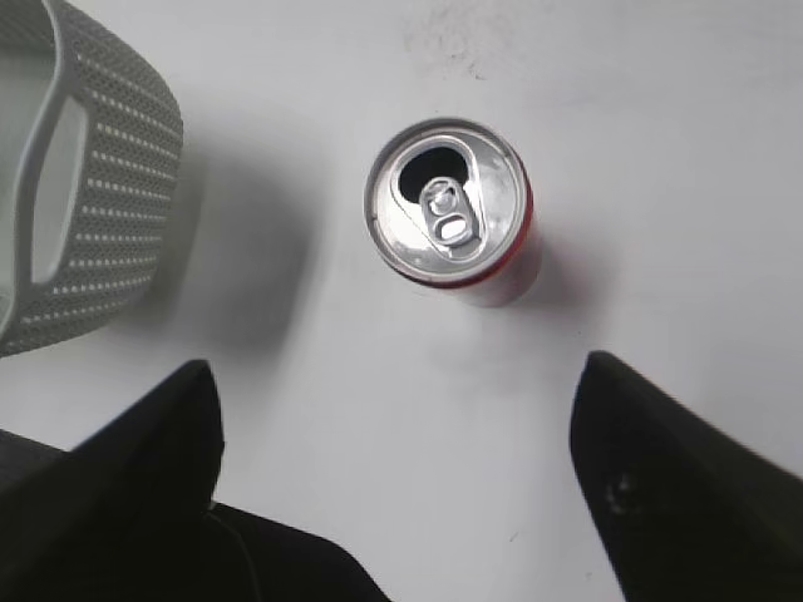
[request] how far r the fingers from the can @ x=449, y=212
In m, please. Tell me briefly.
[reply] Right now, the can @ x=449, y=212 is 0.074 m from the gripper tips.
